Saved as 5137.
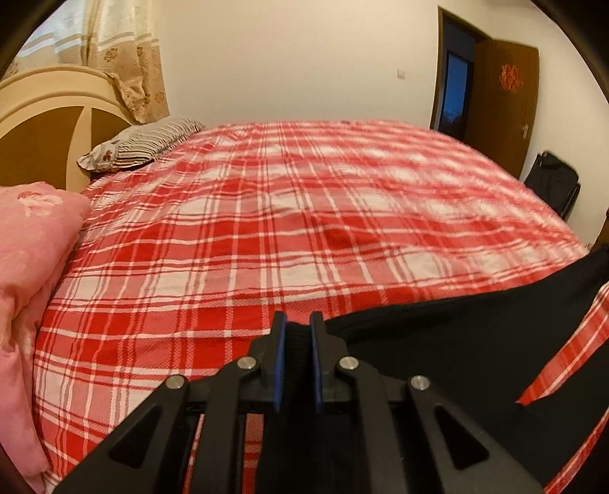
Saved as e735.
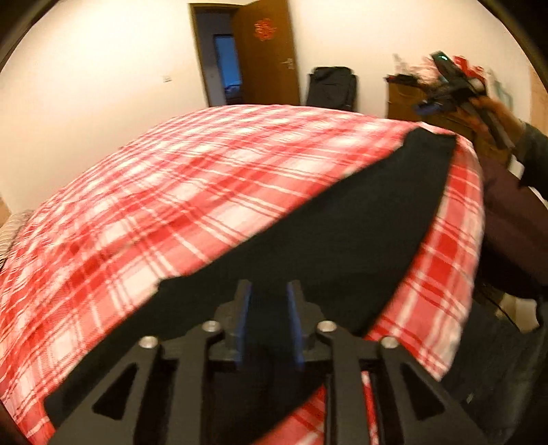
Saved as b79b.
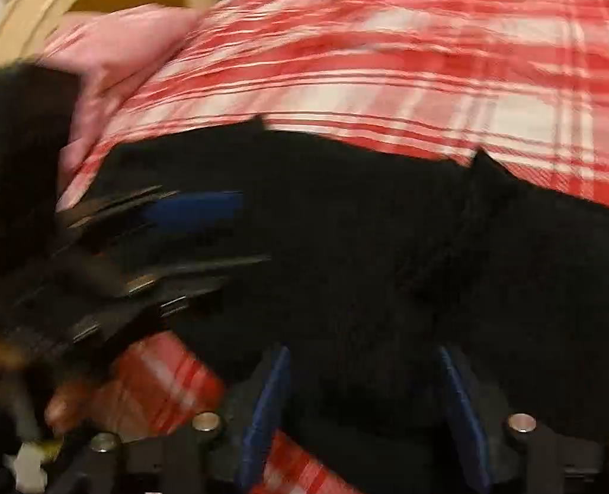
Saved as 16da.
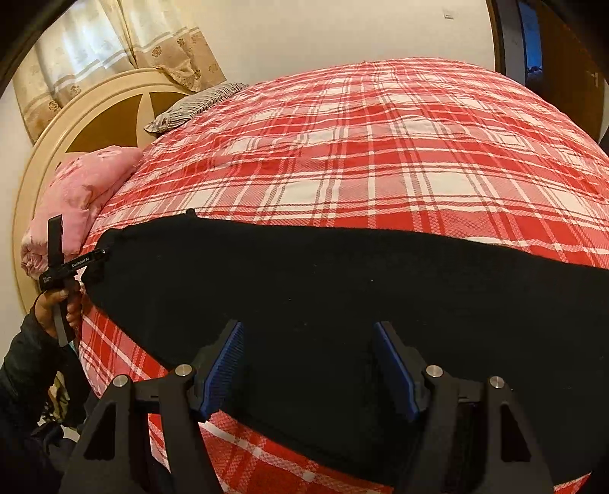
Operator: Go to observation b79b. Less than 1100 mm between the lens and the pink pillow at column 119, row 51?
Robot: yes
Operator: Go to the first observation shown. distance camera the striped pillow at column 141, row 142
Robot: 578 mm
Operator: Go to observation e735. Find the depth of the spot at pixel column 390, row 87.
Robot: 1019 mm
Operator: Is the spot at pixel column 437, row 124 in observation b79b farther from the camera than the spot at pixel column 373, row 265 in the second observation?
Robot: yes
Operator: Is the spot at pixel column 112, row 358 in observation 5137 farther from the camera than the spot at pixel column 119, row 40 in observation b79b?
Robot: no
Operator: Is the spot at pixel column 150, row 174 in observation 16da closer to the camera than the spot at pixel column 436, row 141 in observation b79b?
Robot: no
